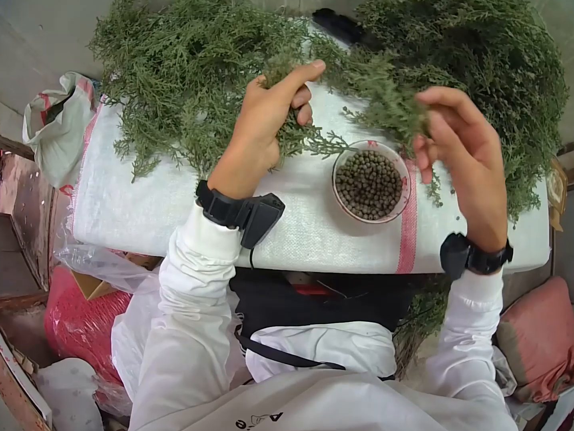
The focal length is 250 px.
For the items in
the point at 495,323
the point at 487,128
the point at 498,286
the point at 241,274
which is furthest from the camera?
the point at 241,274

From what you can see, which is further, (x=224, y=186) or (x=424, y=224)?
(x=424, y=224)

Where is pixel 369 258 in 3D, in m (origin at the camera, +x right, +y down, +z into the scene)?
(0.124, 0.065, 0.351)

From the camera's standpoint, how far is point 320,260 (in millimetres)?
349

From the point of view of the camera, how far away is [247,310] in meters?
0.571

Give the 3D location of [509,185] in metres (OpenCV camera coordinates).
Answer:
(0.419, -0.057, 0.319)

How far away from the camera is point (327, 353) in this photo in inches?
16.54

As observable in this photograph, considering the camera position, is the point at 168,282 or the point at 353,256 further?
the point at 353,256

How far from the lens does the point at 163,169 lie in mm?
354

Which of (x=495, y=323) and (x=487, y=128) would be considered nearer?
(x=487, y=128)

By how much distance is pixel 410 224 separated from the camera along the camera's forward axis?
35.7 cm

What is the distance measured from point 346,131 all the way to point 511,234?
0.429m

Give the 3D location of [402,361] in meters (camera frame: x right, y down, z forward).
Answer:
(0.571, 0.735, 0.976)

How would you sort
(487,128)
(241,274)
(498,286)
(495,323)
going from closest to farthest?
(487,128) → (498,286) → (495,323) → (241,274)

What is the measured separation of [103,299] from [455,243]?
125.8cm

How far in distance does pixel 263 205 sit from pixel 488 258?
26.6 cm

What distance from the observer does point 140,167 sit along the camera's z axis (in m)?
0.348

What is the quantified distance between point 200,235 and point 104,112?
362mm

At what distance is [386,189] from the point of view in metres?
0.325

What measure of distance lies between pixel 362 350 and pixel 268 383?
232mm

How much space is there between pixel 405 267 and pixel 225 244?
0.897ft

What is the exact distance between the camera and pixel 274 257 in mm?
348

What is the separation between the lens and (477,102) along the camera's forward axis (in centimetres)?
26.9
